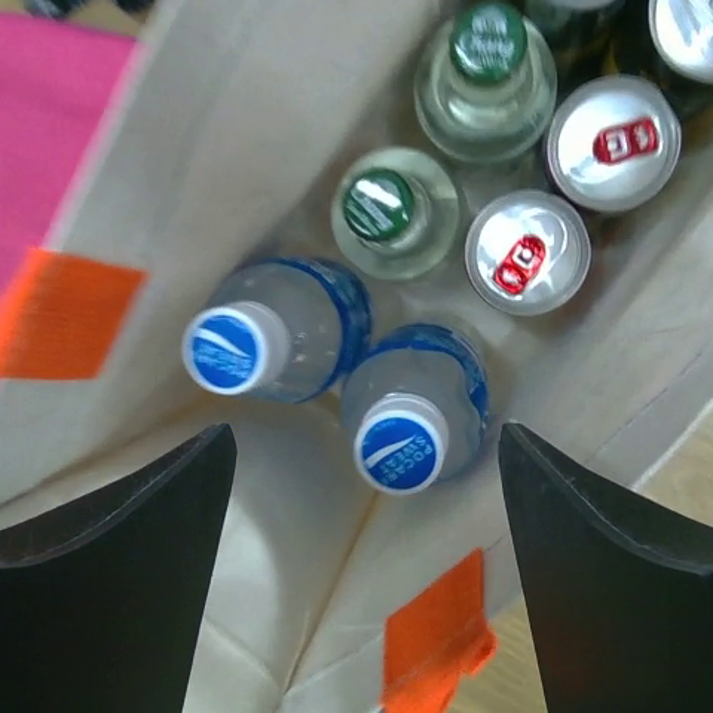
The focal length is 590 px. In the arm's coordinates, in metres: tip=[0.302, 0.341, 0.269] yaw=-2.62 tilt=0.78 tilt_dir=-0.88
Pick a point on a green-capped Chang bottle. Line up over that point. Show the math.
Green-capped Chang bottle: at (487, 73)
Where the gripper would land: (389, 405)
Gap right in the picture: about 0.031 m
Gap up in the picture: about 0.114 m
Picture right, in the arm's axes = (cos(yaw), sin(yaw)) = (cos(-2.62), sin(-2.62)) = (-0.867, -0.498)
Picture up, in the arm's axes = (-sin(yaw), cos(yaw)) = (0.498, -0.867)
Move = gap right * picture right + gap up * picture up = 0.031 * (-0.867, -0.498) + 0.114 * (0.498, -0.867) = (0.030, -0.114) m
Goal = tip + move = (0.302, 0.341) + (0.030, -0.114) = (0.332, 0.227) m
Distance to move = sqrt(0.030^2 + (-0.114)^2) = 0.118 m
Already lined up (within 0.02 m)? 0.118 >= 0.02, so no
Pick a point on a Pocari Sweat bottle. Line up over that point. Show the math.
Pocari Sweat bottle: at (285, 327)
Where the gripper would land: (389, 405)
Gap right in the picture: about -0.040 m
Gap up in the picture: about 0.025 m
Picture right, in the arm's axes = (cos(yaw), sin(yaw)) = (cos(-2.62), sin(-2.62)) = (-0.867, -0.498)
Picture up, in the arm's axes = (-sin(yaw), cos(yaw)) = (0.498, -0.867)
Move = gap right * picture right + gap up * picture up = -0.040 * (-0.867, -0.498) + 0.025 * (0.498, -0.867) = (0.047, -0.002) m
Goal = tip + move = (0.302, 0.341) + (0.047, -0.002) = (0.349, 0.339) m
Distance to move = sqrt(0.047^2 + (-0.002)^2) = 0.047 m
Already lined up (within 0.02 m)? 0.047 >= 0.02, so no
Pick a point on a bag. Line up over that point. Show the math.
Bag: at (250, 103)
Where the gripper would land: (389, 405)
Gap right in the picture: about -0.041 m
Gap up in the picture: about 0.095 m
Picture right, in the arm's axes = (cos(yaw), sin(yaw)) = (cos(-2.62), sin(-2.62)) = (-0.867, -0.498)
Picture up, in the arm's axes = (-sin(yaw), cos(yaw)) = (0.498, -0.867)
Move = gap right * picture right + gap up * picture up = -0.041 * (-0.867, -0.498) + 0.095 * (0.498, -0.867) = (0.083, -0.062) m
Goal = tip + move = (0.302, 0.341) + (0.083, -0.062) = (0.385, 0.279) m
Distance to move = sqrt(0.083^2 + (-0.062)^2) = 0.104 m
Already lined up (within 0.02 m)? 0.104 >= 0.02, so no
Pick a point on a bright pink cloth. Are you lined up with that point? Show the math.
Bright pink cloth: at (8, 89)
Where the gripper would land: (389, 405)
Gap right in the picture: about -0.275 m
Gap up in the picture: about 0.172 m
Picture right, in the arm's axes = (cos(yaw), sin(yaw)) = (cos(-2.62), sin(-2.62)) = (-0.867, -0.498)
Picture up, in the arm's axes = (-sin(yaw), cos(yaw)) = (0.498, -0.867)
Move = gap right * picture right + gap up * picture up = -0.275 * (-0.867, -0.498) + 0.172 * (0.498, -0.867) = (0.324, -0.012) m
Goal = tip + move = (0.302, 0.341) + (0.324, -0.012) = (0.626, 0.329) m
Distance to move = sqrt(0.324^2 + (-0.012)^2) = 0.324 m
Lined up (within 0.02 m)? 0.324 >= 0.02, so no
